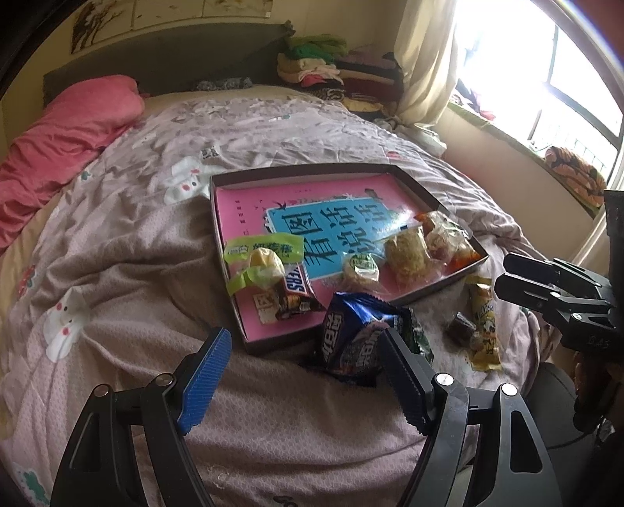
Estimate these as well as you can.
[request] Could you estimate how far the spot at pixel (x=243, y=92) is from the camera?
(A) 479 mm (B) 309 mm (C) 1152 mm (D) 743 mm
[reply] (C) 1152 mm
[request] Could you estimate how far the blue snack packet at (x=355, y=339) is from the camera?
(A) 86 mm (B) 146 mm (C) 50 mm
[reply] (B) 146 mm
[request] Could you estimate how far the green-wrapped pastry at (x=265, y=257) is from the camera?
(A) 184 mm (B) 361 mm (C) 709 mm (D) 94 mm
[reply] (A) 184 mm
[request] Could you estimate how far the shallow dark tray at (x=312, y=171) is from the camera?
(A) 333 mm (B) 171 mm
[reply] (A) 333 mm
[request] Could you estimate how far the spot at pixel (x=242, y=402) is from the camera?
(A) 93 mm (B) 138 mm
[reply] (B) 138 mm
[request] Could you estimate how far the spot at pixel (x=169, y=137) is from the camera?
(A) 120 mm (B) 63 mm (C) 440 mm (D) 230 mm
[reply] (C) 440 mm
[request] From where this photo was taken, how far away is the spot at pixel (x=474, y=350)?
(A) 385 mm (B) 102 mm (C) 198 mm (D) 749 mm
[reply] (C) 198 mm
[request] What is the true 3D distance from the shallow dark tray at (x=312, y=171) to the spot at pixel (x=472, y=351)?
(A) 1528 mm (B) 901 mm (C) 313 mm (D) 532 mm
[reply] (C) 313 mm
